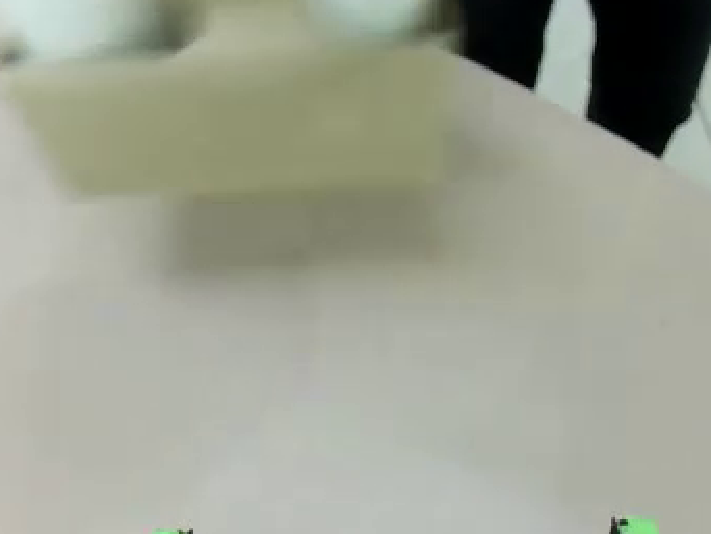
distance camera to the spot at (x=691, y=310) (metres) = 0.383
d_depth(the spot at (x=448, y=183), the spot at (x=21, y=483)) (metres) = 0.058
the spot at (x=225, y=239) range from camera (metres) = 0.444
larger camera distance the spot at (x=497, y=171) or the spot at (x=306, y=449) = spot at (x=497, y=171)
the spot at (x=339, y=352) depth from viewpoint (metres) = 0.398
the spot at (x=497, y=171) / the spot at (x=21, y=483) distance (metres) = 0.329
